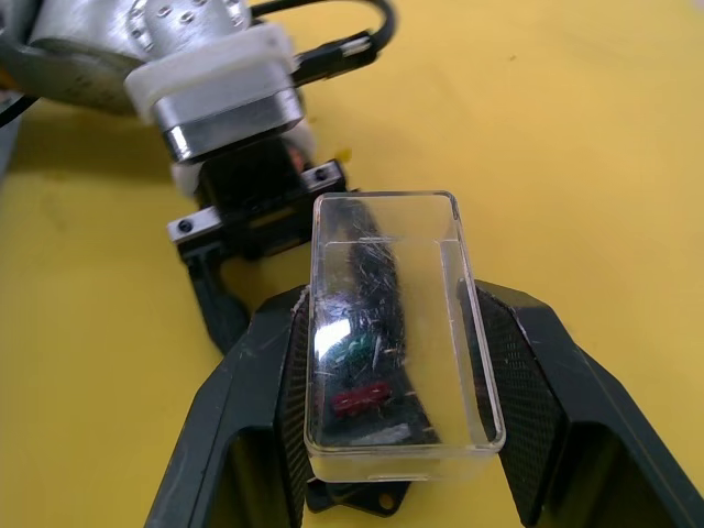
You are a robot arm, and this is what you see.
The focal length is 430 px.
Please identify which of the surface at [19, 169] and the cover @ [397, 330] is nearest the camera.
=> The cover @ [397, 330].
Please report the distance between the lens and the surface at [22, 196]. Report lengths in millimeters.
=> About 226 millimeters.
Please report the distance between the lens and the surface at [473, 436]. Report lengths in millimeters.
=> About 75 millimeters.
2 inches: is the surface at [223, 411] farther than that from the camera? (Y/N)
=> Y.
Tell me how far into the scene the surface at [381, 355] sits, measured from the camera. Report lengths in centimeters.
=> About 8.6 centimeters.
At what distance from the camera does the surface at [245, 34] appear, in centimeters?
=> About 12.7 centimeters.
